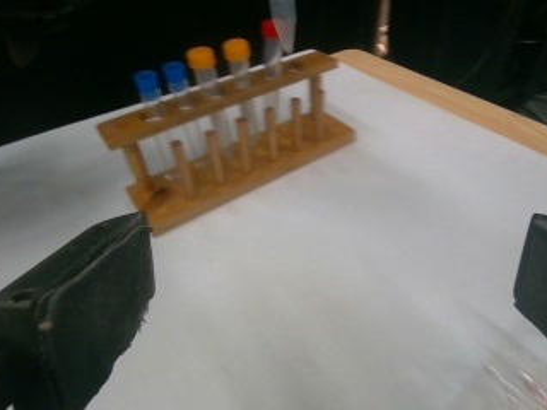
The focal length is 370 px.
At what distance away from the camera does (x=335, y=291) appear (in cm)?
27.6

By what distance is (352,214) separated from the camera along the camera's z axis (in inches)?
13.14

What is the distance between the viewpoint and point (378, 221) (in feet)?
1.066

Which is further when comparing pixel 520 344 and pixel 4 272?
pixel 4 272

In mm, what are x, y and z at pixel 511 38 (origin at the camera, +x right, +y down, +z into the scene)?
(872, -609, 1296)

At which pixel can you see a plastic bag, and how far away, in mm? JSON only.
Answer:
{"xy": [523, 376], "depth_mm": 217}

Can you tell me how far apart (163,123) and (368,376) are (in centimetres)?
24.5

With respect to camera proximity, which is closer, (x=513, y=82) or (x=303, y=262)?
(x=303, y=262)

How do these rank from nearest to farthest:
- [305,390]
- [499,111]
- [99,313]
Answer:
[99,313] → [305,390] → [499,111]

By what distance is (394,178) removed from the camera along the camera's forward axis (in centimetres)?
36.7

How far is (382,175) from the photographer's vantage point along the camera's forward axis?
37.1 centimetres

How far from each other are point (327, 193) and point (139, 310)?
290 mm

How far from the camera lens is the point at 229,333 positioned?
259 mm

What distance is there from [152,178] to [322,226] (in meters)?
0.174

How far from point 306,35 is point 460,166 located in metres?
1.258

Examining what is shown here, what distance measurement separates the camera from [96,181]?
40.2cm

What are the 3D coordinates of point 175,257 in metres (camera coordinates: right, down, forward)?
(-0.081, 0.043, 0.315)

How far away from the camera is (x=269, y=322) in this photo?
262 millimetres
